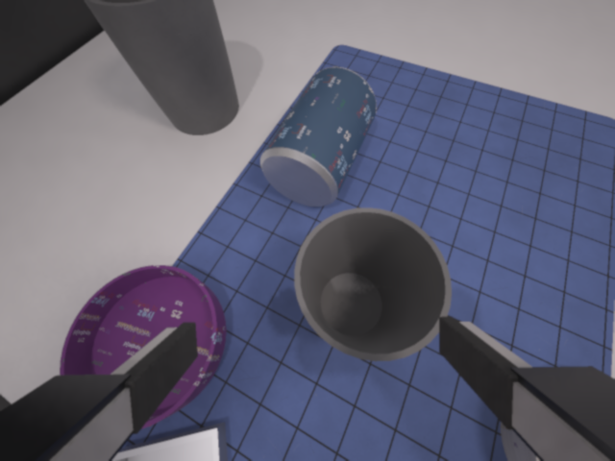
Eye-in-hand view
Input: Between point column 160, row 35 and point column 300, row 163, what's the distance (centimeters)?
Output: 15
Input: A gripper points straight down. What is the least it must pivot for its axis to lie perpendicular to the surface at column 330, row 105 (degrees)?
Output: 9
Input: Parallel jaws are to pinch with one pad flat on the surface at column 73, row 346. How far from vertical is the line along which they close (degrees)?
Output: 88
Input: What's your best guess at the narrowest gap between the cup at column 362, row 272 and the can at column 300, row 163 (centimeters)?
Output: 5
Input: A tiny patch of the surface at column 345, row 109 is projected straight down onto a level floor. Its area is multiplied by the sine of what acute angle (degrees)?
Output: 61
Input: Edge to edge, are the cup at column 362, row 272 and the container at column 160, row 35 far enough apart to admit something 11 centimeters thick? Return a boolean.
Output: true
